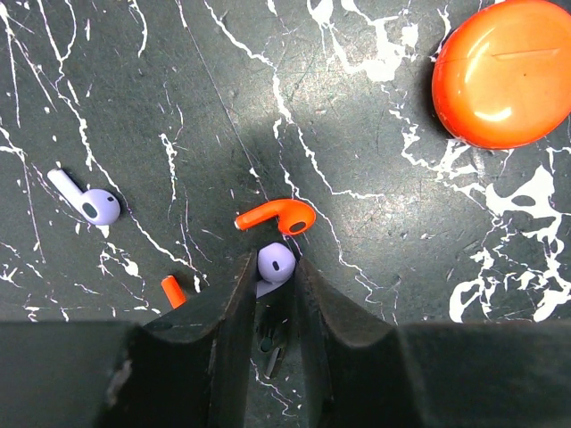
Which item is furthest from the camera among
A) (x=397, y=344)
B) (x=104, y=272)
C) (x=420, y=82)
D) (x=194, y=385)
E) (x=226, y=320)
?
(x=104, y=272)

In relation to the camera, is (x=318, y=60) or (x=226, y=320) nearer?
(x=226, y=320)

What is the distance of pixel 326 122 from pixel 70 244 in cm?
12.2

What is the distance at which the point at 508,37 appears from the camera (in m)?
0.111

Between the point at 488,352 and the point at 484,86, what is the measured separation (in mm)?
111

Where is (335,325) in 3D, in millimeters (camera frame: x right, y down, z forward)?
(12, 23, 75)

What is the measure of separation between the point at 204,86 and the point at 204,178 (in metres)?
0.036

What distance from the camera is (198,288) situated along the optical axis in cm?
15.5

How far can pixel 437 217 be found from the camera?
14.6cm

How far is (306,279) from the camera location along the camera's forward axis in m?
0.112

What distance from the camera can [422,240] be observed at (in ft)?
0.487

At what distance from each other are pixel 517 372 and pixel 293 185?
118 mm

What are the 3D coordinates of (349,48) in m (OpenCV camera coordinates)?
(0.027, -0.064, 0.132)

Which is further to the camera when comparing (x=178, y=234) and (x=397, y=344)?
(x=178, y=234)

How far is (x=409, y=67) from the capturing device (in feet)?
0.437

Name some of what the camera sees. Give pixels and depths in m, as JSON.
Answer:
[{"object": "orange earbud", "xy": [293, 211], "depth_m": 0.136}, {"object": "closed round orange case", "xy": [504, 71], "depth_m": 0.113}, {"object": "lilac earbud", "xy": [277, 261], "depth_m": 0.139}]

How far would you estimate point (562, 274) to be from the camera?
0.151 metres

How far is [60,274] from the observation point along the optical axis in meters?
0.155
